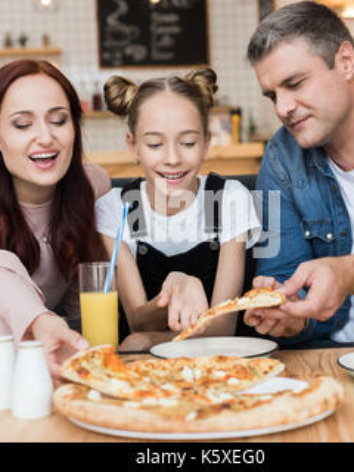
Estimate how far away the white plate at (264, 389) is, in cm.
82.5
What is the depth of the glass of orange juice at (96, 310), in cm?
141.8
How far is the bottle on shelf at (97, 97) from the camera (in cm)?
641.0
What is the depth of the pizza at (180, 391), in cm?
89.9
